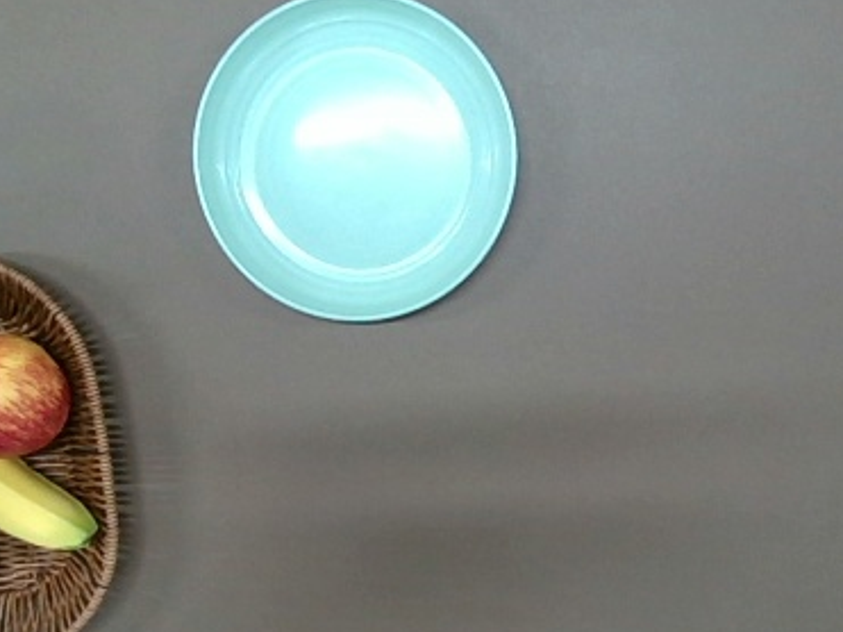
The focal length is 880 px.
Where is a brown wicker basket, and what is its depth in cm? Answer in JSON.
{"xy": [35, 599], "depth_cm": 60.0}
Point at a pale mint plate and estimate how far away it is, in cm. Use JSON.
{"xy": [353, 126], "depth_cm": 55.1}
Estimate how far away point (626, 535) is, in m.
0.580
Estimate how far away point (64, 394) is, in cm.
55.3
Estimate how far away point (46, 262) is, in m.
0.579
